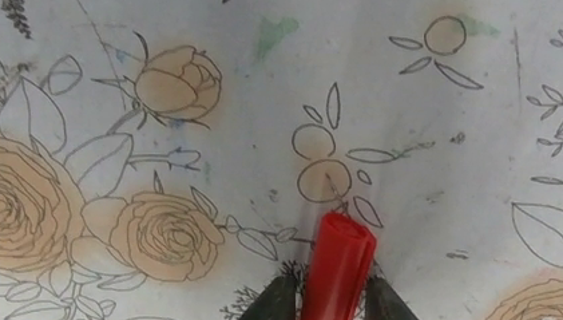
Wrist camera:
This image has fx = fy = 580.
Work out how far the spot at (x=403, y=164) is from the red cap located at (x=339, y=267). roughly 2.9 cm
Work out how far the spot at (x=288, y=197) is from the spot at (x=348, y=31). roughly 4.1 cm
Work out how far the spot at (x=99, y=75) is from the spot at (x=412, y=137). roughly 7.0 cm
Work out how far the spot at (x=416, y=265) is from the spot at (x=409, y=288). roughly 0.7 cm
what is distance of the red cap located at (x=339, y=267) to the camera roughly 13.8 cm
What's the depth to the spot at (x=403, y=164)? roughly 13.4 cm
